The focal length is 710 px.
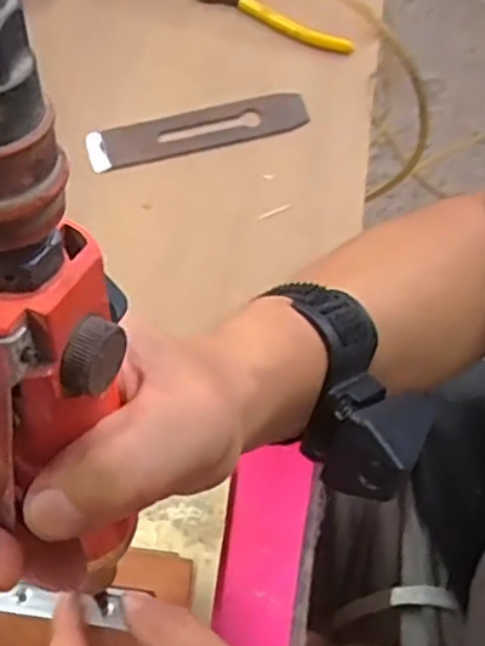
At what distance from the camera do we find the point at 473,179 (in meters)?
1.369

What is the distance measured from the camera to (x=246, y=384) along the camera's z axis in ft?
0.874

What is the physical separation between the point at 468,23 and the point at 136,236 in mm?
1184

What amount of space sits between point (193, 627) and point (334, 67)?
451mm

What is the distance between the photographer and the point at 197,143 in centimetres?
54.4

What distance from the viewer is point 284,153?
1.791ft

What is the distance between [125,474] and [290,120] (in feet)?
1.426

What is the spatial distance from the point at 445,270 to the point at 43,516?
255 millimetres

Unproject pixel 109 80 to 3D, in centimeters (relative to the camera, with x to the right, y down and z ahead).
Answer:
(-11.0, -20.0, 58.2)

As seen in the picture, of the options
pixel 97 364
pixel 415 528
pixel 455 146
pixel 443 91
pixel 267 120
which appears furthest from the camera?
pixel 443 91

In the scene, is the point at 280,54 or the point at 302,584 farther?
the point at 280,54

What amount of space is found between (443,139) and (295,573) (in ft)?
3.428

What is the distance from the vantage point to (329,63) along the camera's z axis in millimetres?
589

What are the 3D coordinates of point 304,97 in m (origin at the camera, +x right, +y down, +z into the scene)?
(0.048, -0.176, 0.566)

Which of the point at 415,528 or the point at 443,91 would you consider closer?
the point at 415,528

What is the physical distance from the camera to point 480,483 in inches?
19.66

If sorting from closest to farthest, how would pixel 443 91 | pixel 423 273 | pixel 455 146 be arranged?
pixel 423 273 < pixel 455 146 < pixel 443 91

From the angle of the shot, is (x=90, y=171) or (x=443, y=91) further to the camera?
(x=443, y=91)

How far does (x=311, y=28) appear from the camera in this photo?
59.2cm

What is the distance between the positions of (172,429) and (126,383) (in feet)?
0.080

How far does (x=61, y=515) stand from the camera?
0.181m

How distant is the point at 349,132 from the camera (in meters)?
0.560

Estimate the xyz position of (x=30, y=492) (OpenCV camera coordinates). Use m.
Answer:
(-0.056, 0.045, 0.184)
